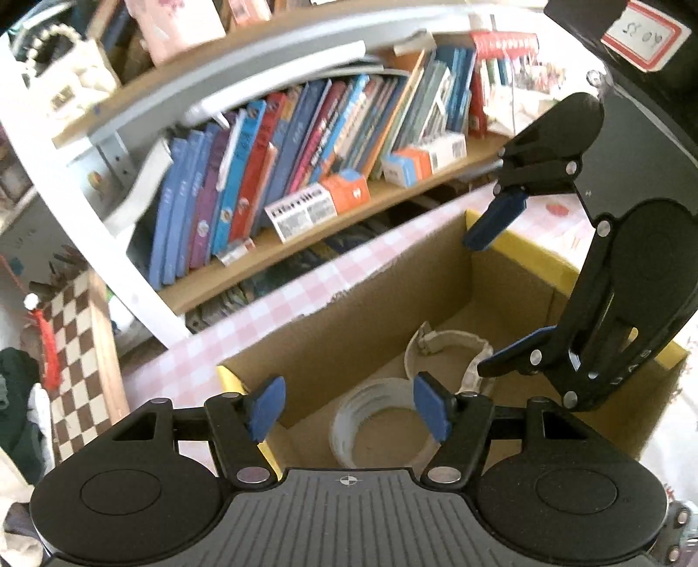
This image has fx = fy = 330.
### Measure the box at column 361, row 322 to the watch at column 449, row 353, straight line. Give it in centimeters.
About 10.1 centimeters apart.

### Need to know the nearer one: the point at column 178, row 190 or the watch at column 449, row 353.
The watch at column 449, row 353 is in front.

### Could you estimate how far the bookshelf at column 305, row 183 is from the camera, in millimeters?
Somewhere near 464 millimeters.

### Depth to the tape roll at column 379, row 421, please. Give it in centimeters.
It's roughly 27.4 centimeters from the lens.

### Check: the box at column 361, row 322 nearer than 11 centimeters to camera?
no

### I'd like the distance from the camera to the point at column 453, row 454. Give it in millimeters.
I'd estimate 67 millimeters.

